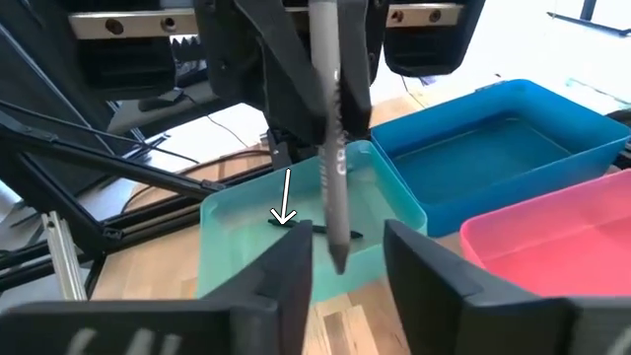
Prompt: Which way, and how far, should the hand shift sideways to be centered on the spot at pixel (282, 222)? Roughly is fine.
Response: left by 7cm

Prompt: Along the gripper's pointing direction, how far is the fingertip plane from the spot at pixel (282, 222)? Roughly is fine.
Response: about 32cm

